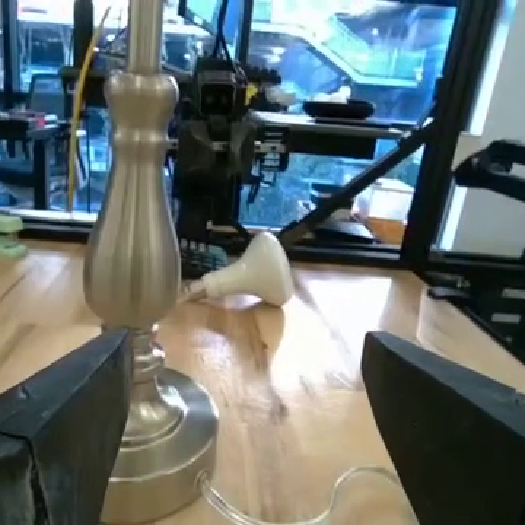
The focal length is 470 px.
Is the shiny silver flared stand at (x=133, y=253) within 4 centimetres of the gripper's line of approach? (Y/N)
N

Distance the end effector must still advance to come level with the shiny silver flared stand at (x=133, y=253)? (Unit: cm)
15.7 centimetres

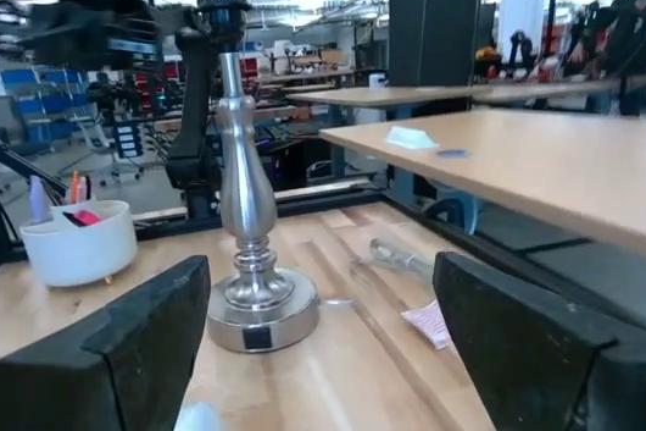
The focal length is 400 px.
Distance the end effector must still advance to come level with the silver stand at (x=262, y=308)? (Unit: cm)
24.7 centimetres

